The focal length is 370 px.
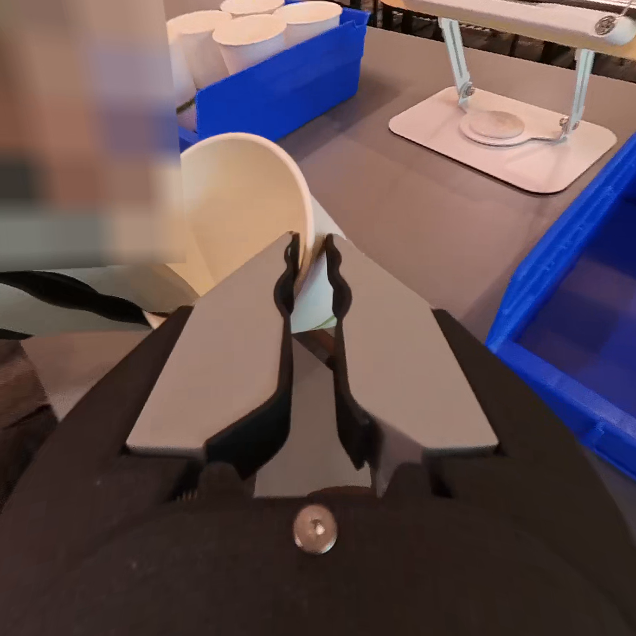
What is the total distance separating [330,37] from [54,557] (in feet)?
1.708

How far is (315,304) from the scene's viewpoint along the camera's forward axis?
157 millimetres

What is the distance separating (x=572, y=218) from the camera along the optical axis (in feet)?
0.691

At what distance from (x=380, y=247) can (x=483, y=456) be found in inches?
11.55

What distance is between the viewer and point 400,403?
7.4 centimetres

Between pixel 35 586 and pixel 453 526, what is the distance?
0.054 m

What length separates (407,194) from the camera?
38.4 centimetres

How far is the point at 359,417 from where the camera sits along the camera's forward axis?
0.073 m

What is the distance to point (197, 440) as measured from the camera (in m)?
0.067

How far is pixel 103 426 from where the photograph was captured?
0.227ft

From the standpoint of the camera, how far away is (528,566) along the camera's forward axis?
5.1 centimetres

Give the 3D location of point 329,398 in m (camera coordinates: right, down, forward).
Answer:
(0.008, 0.053, 0.266)

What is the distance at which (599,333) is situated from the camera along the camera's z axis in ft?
0.913

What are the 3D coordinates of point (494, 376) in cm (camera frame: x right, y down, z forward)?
(3.6, 1.1, 7.9)

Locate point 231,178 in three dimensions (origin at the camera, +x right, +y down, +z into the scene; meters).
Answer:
(-0.038, -0.062, 0.157)
